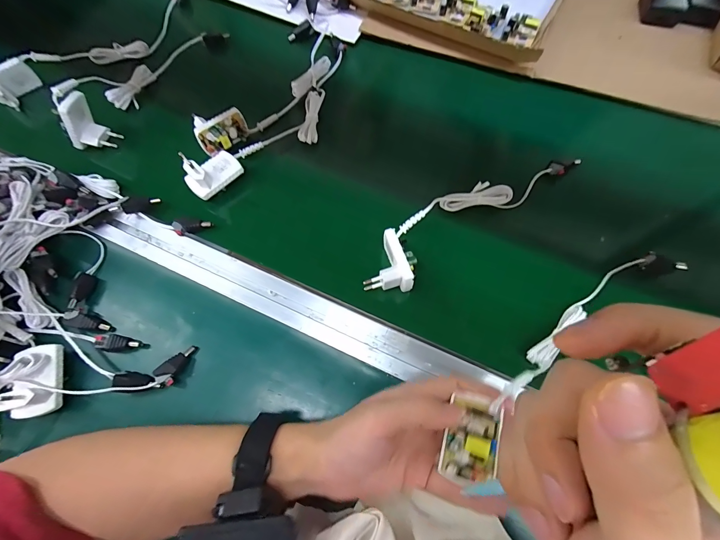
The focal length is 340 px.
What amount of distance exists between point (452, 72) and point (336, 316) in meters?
0.910

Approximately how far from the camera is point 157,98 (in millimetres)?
478

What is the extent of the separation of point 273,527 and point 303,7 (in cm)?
64.5

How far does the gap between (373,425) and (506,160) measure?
99.5 cm

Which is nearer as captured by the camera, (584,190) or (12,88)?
(12,88)

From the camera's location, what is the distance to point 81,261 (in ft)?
1.160

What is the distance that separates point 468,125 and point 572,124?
26.7 cm

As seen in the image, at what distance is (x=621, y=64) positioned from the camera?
0.464 meters

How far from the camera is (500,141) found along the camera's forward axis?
991mm

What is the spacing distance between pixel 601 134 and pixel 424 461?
969 millimetres

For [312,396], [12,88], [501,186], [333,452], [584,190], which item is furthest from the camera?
[584,190]

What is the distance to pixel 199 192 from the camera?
373mm

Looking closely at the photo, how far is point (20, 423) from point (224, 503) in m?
0.225

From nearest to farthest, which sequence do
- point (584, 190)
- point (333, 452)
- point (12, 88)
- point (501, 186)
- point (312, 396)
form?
point (333, 452), point (312, 396), point (501, 186), point (12, 88), point (584, 190)

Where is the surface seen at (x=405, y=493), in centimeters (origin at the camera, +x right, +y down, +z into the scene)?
(3.5, 17.0, 25.5)

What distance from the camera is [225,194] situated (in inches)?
15.68

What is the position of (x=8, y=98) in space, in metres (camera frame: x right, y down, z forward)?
(-0.465, -0.227, 0.443)

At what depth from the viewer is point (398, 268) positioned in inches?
12.62

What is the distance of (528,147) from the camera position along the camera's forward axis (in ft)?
3.197

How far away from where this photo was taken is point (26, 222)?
0.328 metres

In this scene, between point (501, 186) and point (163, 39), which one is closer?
point (501, 186)

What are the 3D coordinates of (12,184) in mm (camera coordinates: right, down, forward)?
(-369, -90, 355)
